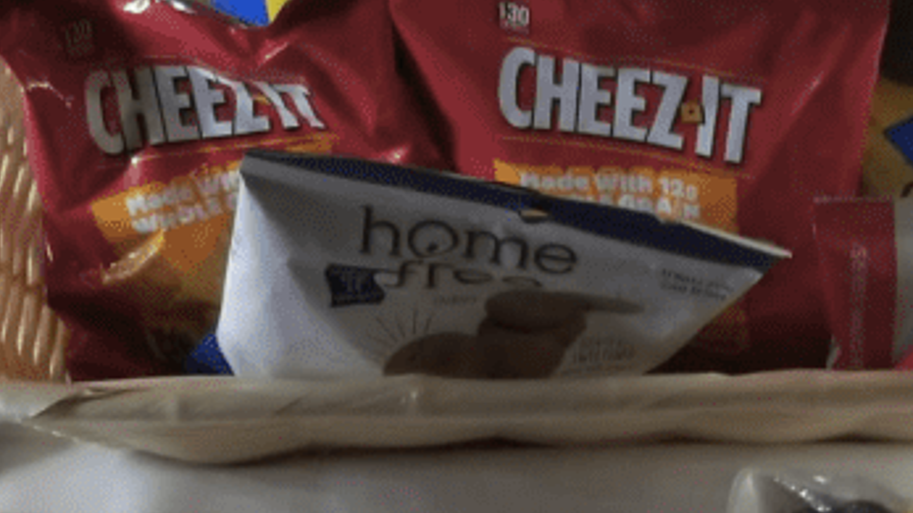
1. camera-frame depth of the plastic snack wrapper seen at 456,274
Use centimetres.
64.6
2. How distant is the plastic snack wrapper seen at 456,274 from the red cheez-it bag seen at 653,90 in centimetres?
8.2
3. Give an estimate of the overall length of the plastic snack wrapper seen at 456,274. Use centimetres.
12.7
